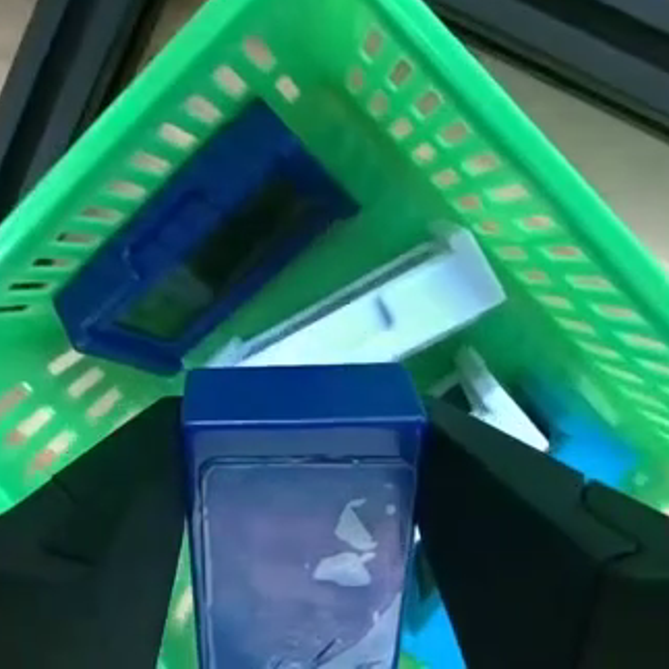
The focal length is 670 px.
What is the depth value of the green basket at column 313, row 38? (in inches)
5.0 in.
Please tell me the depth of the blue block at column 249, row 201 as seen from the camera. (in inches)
5.3 in.
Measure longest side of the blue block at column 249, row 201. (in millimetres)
61 mm.
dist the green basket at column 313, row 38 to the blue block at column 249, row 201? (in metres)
0.033 m.
